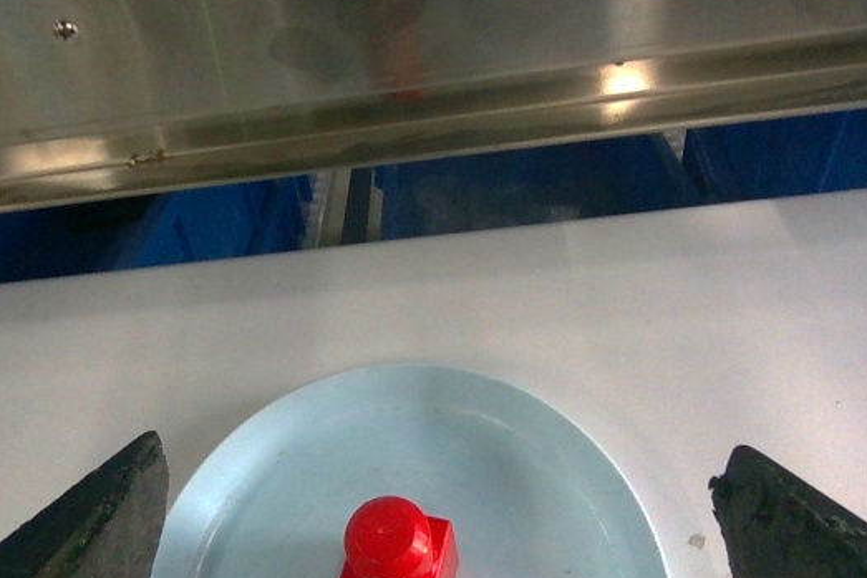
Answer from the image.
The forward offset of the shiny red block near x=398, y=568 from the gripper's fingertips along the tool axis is 49 mm.
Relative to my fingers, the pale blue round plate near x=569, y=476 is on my right.
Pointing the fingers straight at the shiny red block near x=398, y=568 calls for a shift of 5 mm to the left and 88 mm down.
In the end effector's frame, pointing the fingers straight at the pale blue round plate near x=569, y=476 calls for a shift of 59 mm to the right and 110 mm down.
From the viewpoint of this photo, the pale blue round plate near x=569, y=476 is 249 mm away.
